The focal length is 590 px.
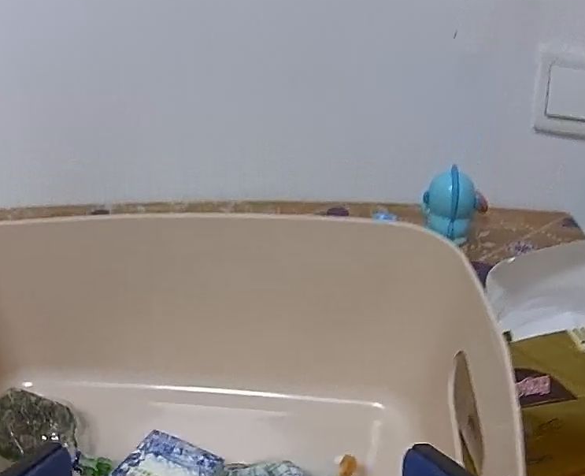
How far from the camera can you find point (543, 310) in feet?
0.945

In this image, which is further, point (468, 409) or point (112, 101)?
point (112, 101)

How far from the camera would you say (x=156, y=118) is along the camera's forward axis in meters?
0.576

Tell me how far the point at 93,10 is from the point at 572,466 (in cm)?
54.9

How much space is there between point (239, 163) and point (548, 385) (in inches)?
16.00

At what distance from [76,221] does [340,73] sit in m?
0.323

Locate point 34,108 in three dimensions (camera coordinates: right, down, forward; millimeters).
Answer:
(-271, -145, 575)

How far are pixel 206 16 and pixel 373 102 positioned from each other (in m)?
0.178

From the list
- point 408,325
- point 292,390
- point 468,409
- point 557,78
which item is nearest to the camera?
point 468,409

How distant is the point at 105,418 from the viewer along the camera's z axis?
328 millimetres

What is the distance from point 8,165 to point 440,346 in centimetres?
52.7

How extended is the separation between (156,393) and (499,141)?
1.361 feet

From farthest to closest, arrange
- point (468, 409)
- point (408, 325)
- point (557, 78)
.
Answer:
point (557, 78) > point (408, 325) > point (468, 409)

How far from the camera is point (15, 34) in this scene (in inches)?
21.17

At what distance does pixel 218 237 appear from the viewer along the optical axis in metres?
0.309

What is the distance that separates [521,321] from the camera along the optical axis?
28.8 cm

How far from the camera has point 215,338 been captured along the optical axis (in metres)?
0.334

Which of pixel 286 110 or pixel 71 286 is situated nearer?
pixel 71 286

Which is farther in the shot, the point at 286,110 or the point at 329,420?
the point at 286,110

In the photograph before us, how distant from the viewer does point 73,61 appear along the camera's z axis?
0.552 meters

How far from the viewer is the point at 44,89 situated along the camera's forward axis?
56.5 centimetres

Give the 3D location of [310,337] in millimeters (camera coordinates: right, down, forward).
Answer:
(10, 56, 328)

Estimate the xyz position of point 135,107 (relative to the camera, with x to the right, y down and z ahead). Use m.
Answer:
(-0.157, -0.135, 0.573)
